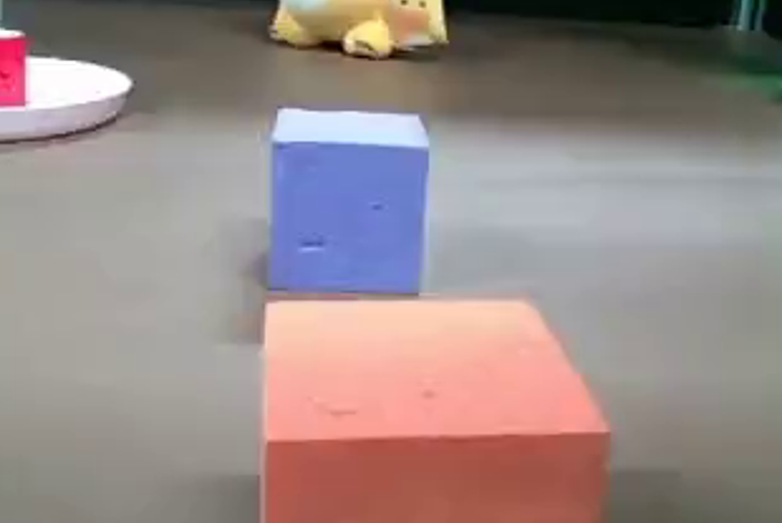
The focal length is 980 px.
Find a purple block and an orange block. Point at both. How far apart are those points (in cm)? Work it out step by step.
Purple block: at (346, 170), depth: about 37.2 cm
Orange block: at (435, 435), depth: about 16.7 cm
Difference in the image plane: about 7.4 cm
Depth difference = 37.2 - 16.7 = 20.5 cm
Total distance = sqrt(difference in the image plane^2 + depth difference^2) = sqrt(7.4^2 + 20.5^2) = 21.8 cm
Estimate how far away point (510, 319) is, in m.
0.215
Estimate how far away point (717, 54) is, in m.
1.210
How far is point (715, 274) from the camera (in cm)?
44.5
